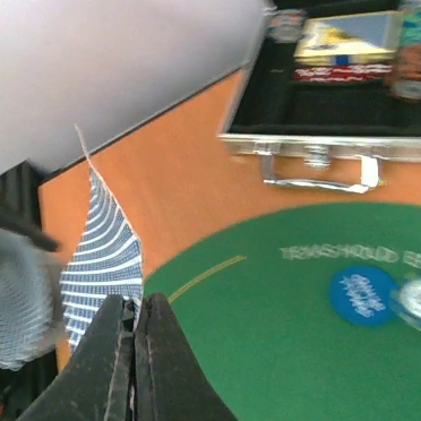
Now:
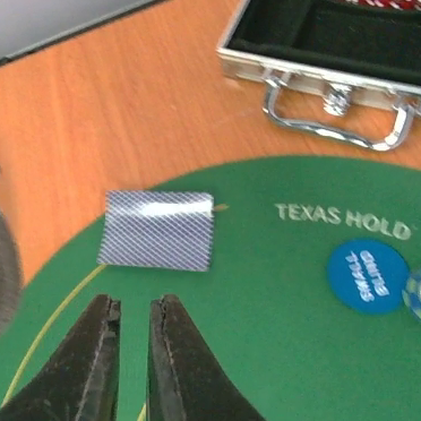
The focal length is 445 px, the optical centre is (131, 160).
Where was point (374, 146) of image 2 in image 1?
[352, 189]
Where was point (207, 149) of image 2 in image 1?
[223, 214]
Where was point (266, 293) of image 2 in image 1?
[281, 321]
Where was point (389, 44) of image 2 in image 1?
[355, 108]
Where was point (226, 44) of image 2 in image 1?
[227, 130]
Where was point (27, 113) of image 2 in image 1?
[81, 208]
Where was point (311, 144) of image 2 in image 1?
[304, 196]
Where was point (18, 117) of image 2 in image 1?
[74, 212]
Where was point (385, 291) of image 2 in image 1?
[381, 306]
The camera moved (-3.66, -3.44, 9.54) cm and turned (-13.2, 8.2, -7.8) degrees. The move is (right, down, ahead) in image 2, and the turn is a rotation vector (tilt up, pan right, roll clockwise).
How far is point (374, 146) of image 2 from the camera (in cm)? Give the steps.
Same point in image 1: (352, 189)
Lens distortion: small
Without the rotation = (352, 189) rotated by (13.2, -8.2, 7.8) degrees = (279, 111)
Shift in x = 279 - 374 = -95 px
Pixels from centre = 279 - 131 = 148 px
Depth = (focal length × move right - pixels from centre × move ahead) / shift = (445 × (-3.66) - 148 × 9.54) / (-95) = (-1628.7 - 1411.92) / (-95) = -3040.62 / (-95) = 32.0 cm
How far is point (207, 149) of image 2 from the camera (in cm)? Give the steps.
Same point in image 1: (223, 214)
Lens distortion: small
Without the rotation = (223, 214) rotated by (13.2, -8.2, 7.8) degrees = (157, 119)
Shift in x = 157 - 207 = -50 px
Pixels from centre = 157 - 131 = 26 px
Depth = (focal length × move right - pixels from centre × move ahead) / shift = (445 × (-3.66) - 26 × 9.54) / (-50) = (-1628.7 - 248.04) / (-50) = -1876.74 / (-50) = 37.5 cm
